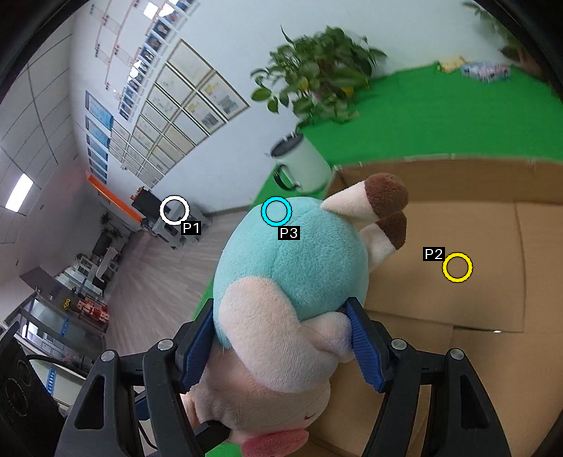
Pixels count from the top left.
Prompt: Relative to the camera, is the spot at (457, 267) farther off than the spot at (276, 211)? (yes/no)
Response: Yes

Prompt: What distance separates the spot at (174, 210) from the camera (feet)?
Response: 10.5 feet

